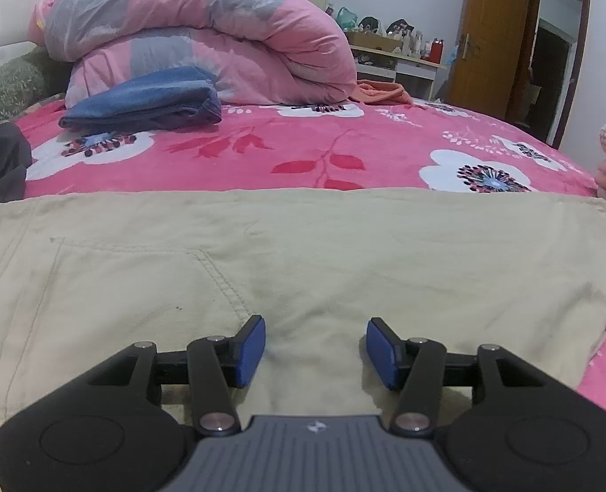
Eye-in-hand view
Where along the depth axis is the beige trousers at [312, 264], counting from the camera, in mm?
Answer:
203 mm
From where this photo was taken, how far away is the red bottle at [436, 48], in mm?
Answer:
1857 mm
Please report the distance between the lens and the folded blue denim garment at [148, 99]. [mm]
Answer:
432 mm
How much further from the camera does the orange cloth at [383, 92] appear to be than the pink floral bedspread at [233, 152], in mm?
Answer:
433 mm
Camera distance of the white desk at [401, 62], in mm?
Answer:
1917 mm
